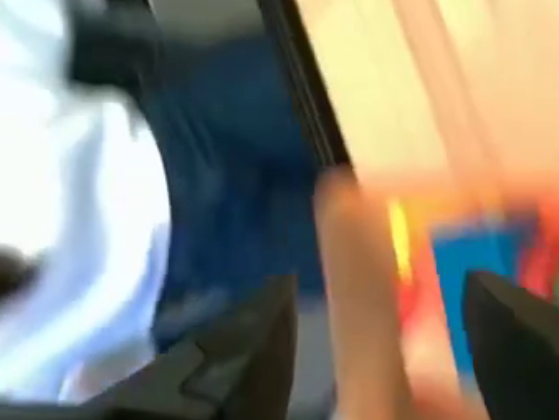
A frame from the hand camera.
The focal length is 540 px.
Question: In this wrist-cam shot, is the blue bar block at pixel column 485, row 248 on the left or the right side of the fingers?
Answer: right

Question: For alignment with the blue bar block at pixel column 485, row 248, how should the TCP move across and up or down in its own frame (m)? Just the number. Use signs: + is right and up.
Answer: [0.039, -0.022]

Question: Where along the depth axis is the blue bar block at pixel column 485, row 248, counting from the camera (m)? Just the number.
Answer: 0.180

